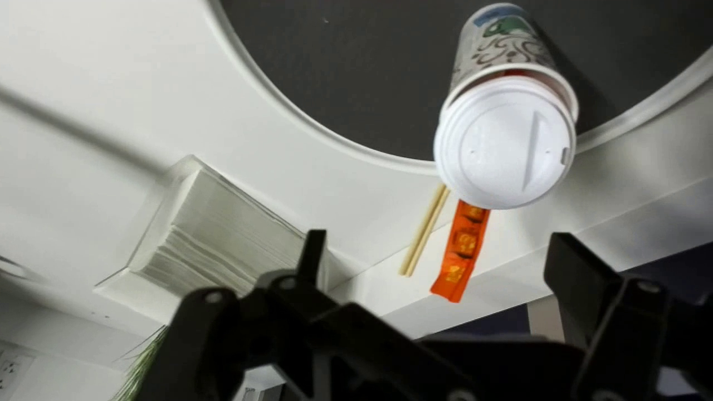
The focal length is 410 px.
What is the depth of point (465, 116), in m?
0.26
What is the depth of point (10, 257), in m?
0.89
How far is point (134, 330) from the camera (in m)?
1.19
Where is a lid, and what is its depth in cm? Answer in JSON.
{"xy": [503, 142], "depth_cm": 26.2}
